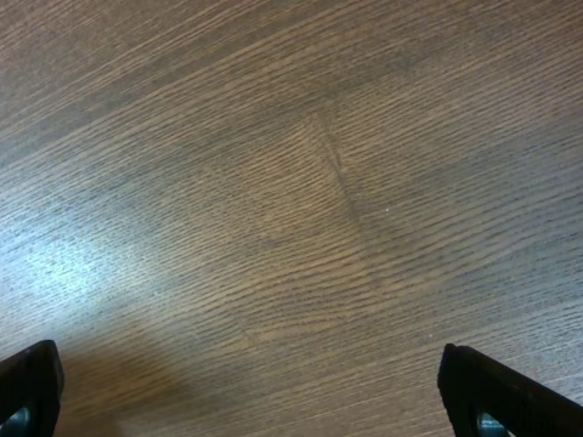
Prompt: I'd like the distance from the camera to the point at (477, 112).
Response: Around 0.193m

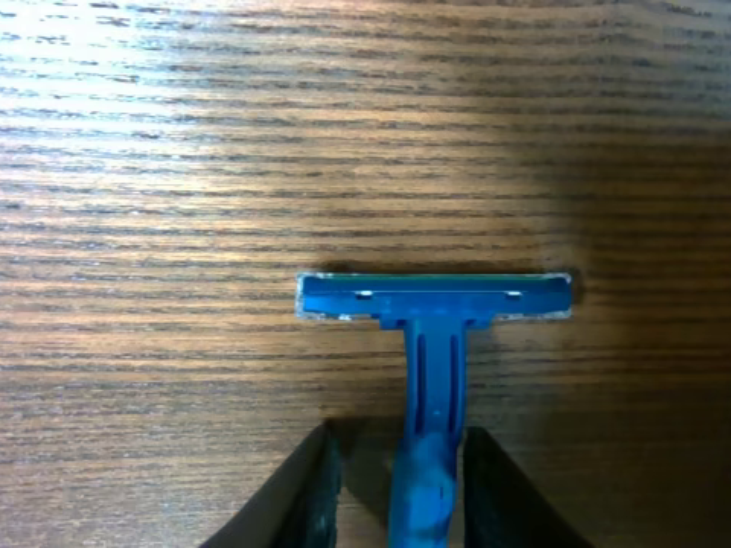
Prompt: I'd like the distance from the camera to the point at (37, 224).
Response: Around 0.083m

